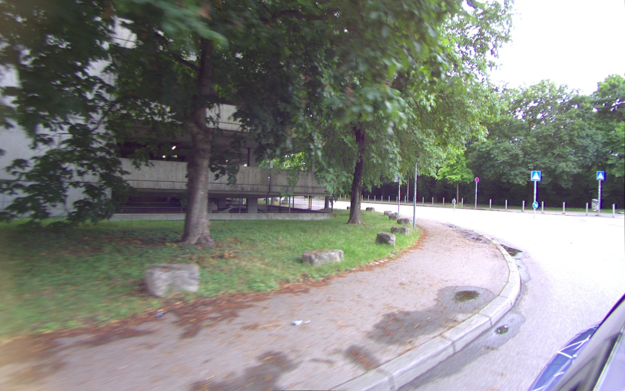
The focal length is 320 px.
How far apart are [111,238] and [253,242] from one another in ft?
10.3

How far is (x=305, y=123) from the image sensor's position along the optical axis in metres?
7.35

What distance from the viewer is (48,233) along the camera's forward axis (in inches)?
288

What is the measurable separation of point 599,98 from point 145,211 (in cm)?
3879

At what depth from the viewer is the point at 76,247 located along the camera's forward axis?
6223 mm

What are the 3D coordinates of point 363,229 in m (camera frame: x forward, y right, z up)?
(10.68, 1.82, -1.21)

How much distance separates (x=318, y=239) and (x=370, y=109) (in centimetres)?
538

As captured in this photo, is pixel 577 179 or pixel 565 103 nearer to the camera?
pixel 565 103

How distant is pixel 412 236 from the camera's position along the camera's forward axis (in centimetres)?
954

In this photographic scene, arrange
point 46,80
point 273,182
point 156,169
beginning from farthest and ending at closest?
point 273,182, point 156,169, point 46,80

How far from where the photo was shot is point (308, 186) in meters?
17.7

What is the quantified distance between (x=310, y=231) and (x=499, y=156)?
1128 inches

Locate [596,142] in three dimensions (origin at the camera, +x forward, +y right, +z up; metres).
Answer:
(28.82, 25.73, 4.26)

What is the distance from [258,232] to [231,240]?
1611mm

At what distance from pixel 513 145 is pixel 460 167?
16.9 feet

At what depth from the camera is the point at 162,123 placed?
9603 millimetres

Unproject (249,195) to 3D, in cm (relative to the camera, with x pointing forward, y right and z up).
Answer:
(1881, -341, -19)

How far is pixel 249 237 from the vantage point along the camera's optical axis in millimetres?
7974

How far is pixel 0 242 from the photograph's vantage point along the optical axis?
6203 millimetres

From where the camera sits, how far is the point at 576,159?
29.2 m

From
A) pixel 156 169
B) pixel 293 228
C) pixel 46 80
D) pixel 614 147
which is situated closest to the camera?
pixel 46 80

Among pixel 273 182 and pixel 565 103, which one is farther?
pixel 565 103
